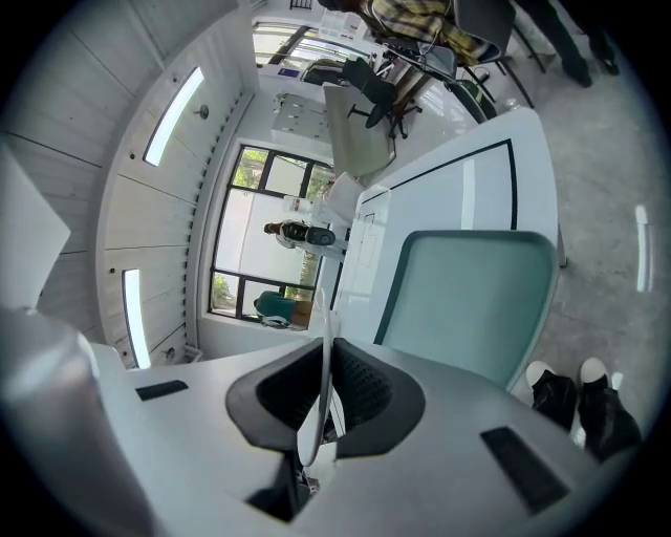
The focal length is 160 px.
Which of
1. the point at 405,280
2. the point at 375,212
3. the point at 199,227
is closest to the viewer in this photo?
the point at 405,280

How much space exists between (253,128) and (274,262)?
2.724 meters

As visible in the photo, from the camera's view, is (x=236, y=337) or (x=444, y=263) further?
(x=236, y=337)

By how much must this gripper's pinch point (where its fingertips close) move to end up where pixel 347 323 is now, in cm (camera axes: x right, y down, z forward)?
(5.5, 14.6, 40.7)

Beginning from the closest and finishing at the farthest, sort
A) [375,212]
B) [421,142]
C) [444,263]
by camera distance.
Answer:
[444,263] → [375,212] → [421,142]

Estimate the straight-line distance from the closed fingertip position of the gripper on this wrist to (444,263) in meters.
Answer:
0.212

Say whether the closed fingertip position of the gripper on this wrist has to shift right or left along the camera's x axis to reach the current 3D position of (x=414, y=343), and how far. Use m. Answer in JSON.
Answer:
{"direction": "right", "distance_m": 0.145}

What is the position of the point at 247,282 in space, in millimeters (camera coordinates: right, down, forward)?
(-1730, 369, 2990)

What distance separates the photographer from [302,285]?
3243 mm

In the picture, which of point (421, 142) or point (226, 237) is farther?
point (226, 237)

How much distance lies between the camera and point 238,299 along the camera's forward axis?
298.5 cm

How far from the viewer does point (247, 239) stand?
289.8 centimetres

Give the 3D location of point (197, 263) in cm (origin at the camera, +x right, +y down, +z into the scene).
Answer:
(-247.1, -1.3, 238.0)

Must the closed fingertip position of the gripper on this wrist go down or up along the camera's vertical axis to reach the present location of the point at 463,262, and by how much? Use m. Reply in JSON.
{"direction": "up", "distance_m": 0.055}

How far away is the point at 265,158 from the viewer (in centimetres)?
275.4

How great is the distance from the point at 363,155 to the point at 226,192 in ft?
8.595

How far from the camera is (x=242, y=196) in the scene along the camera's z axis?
276.0 cm

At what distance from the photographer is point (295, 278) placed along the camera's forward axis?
3.197m

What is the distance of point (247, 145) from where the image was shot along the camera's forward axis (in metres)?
2.550

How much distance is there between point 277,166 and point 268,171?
209 millimetres

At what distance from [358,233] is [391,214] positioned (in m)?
0.205

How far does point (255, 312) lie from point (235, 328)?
0.537 meters

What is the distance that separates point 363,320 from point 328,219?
7.845ft

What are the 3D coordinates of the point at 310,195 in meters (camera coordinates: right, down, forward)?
(-0.461, -1.427, 3.114)

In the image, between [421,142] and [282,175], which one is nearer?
[421,142]

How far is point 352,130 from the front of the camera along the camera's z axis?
2031 millimetres

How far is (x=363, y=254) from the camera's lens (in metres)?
0.504
